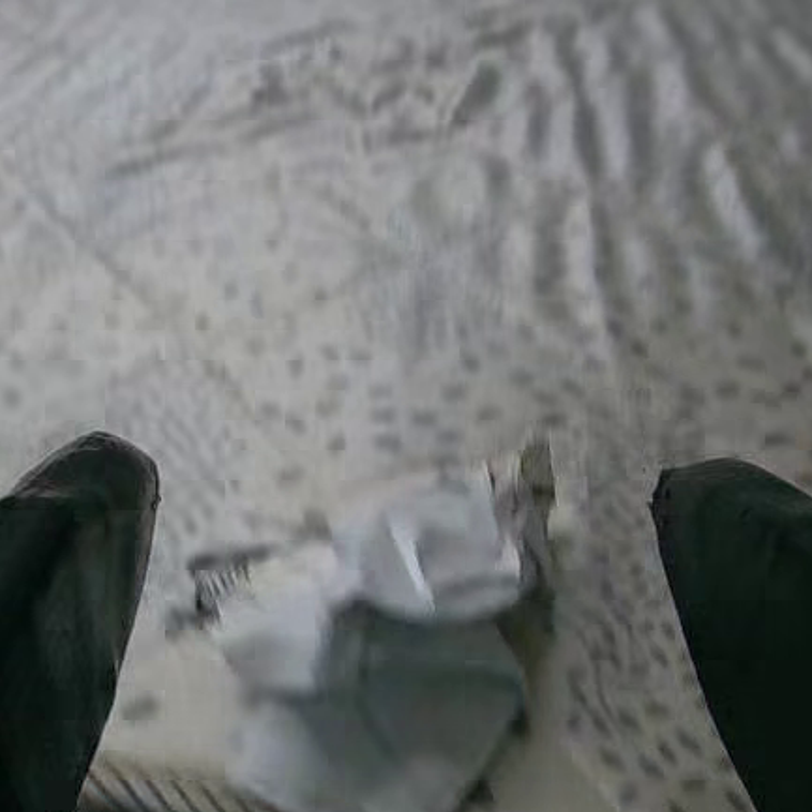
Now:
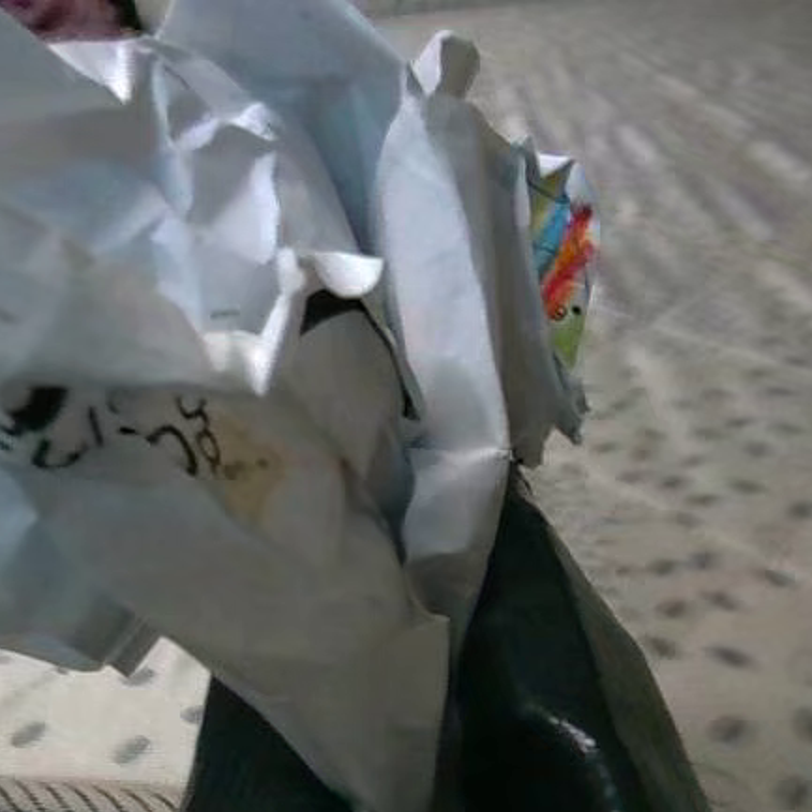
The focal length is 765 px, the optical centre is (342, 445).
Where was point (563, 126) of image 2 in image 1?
[703, 25]
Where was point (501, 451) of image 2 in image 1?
moved
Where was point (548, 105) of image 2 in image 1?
out of view
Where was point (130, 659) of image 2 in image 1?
on the gripper
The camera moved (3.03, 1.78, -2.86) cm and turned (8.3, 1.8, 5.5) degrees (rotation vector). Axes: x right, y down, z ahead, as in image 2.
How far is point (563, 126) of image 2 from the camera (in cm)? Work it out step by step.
Match in image 1: (703, 25)
Lens distortion: small
With the camera's turn undone = (703, 25) rotated by (-8.3, -1.8, -5.5) degrees = (618, 135)
Parallax in x = 618 - 563 = 55 px
Pixels from centre = 618 - 342 = 276 px
Depth = (focal length * move right - pixels from centre * move ahead) / parallax = (765 * 3.03 - 276 * (-2.86)) / 55 = (2317.95 - (-789.36)) / 55 = 3107.31 / 55 = 56.5 cm
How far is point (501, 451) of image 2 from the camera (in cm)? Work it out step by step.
Match in image 1: it moved, so can't triangulate
Depth by eye: about 6.5 cm
